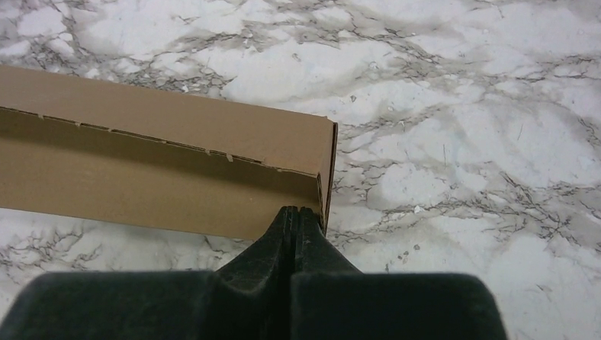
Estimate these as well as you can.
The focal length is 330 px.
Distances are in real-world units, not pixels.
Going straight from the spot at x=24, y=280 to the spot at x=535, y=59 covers 58.4 cm.
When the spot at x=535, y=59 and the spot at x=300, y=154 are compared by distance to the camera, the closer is the spot at x=300, y=154.
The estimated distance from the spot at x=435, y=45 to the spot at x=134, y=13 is 35.2 cm.
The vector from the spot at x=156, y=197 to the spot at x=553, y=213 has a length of 35.5 cm.
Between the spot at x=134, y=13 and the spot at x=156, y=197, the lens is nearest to the spot at x=156, y=197.
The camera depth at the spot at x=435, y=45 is 36.1 cm.
